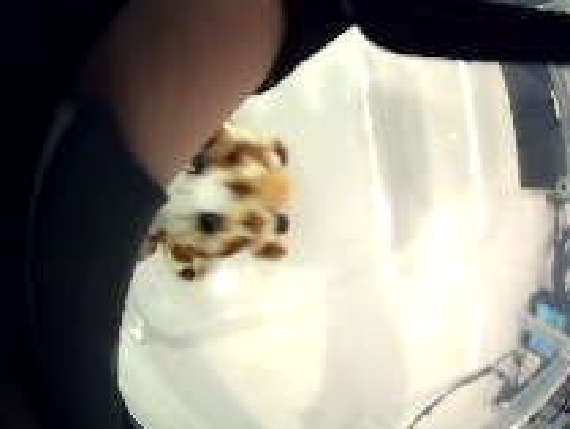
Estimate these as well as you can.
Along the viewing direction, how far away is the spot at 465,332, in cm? 15.9 centimetres
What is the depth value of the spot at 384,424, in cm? 17.5 centimetres
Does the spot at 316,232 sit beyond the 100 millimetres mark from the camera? yes
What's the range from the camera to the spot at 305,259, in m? 0.220 metres
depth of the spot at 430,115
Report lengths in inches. 7.6 inches
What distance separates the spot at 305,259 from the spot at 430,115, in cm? 22.6 centimetres
